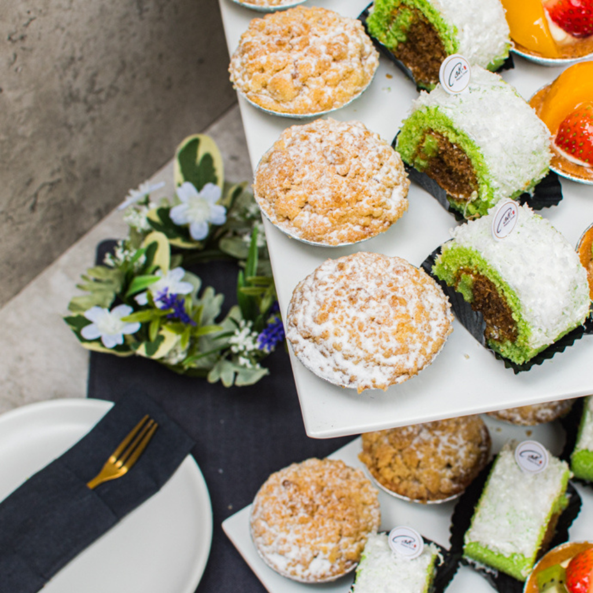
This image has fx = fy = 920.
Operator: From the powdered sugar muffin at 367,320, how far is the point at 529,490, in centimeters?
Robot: Around 15.0 centimeters.
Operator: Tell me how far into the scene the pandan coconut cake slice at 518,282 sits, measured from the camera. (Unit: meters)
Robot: Estimated at 0.407 meters.
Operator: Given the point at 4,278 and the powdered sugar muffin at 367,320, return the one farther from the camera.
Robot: It's the point at 4,278.
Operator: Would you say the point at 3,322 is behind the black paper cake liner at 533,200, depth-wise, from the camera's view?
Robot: Yes.
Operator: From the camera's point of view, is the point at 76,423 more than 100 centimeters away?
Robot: No.
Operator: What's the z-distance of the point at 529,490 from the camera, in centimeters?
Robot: The camera is 48.9 centimeters from the point at 529,490.
